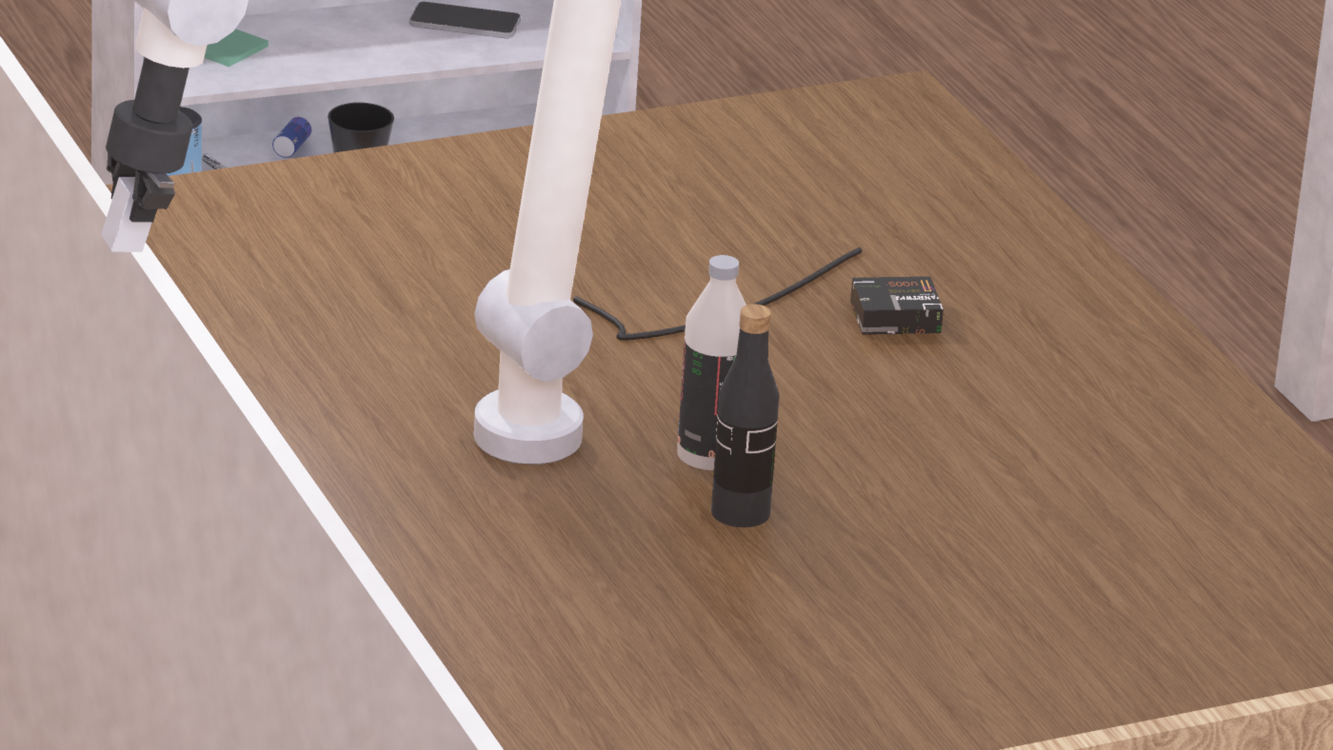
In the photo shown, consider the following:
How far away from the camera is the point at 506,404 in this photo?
5089 mm

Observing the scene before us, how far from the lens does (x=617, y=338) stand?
5.330m

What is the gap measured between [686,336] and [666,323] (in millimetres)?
316

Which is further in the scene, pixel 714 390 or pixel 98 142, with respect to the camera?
pixel 98 142

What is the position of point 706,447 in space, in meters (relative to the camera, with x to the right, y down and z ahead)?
(0.041, 0.074, 5.088)

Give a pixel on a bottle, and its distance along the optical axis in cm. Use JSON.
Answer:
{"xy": [746, 428], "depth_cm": 494.8}

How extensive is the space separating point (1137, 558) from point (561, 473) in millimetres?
591

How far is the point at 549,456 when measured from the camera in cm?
508.5

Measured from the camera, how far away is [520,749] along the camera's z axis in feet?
15.190

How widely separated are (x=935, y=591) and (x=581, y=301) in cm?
66.1

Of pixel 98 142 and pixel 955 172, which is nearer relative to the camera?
pixel 955 172

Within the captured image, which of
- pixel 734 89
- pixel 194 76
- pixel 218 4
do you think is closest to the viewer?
pixel 218 4

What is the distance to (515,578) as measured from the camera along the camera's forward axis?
4.895 meters

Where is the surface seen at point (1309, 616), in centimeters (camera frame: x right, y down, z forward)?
(63.5, 23.8, 491.6)

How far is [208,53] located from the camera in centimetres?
647.9

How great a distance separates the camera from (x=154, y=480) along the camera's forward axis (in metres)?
4.955

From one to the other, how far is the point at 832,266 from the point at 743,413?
58.8 centimetres

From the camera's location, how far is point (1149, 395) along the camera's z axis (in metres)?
5.291
